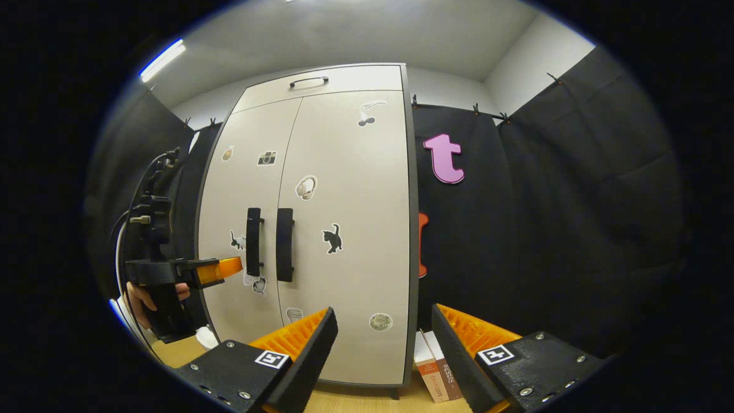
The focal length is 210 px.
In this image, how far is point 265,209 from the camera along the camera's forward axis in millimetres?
368

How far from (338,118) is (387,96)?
132 millimetres

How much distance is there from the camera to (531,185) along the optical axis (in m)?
0.65

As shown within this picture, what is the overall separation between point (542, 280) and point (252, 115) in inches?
47.37

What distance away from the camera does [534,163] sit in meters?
0.64

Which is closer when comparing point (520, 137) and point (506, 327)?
point (506, 327)

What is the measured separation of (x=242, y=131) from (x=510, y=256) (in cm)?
108.6

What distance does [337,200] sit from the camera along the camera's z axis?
1.174 feet

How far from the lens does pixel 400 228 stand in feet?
1.12

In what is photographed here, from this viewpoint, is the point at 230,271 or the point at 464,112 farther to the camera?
the point at 464,112

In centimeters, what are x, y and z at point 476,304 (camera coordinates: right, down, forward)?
(45.2, 46.6, 65.3)

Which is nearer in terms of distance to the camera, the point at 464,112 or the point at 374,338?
the point at 374,338

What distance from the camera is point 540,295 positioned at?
502mm

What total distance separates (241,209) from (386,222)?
0.31m

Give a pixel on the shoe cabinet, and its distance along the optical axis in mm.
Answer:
(329, 234), 347 mm

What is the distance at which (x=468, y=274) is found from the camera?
27.56 inches

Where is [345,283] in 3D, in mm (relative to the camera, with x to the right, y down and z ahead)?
(-40, 154, 328)

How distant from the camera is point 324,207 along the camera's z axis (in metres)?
0.36
